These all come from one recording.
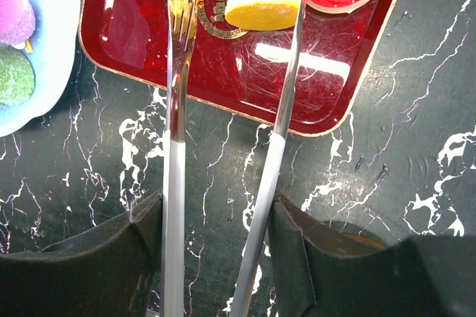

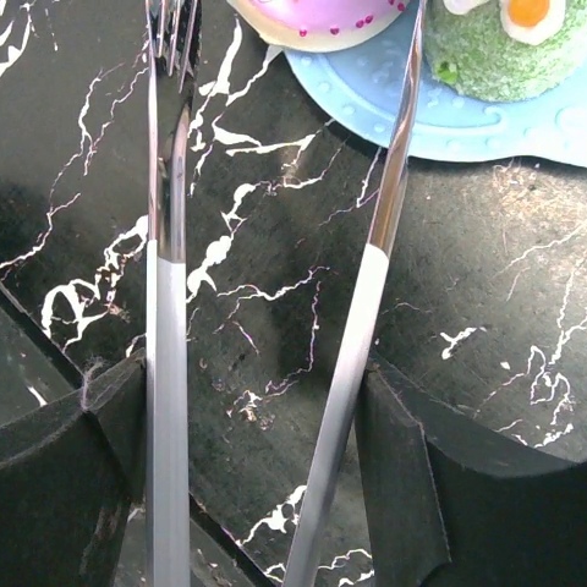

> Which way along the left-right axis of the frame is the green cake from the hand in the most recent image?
Right
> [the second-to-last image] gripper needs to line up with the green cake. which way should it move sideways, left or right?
Left
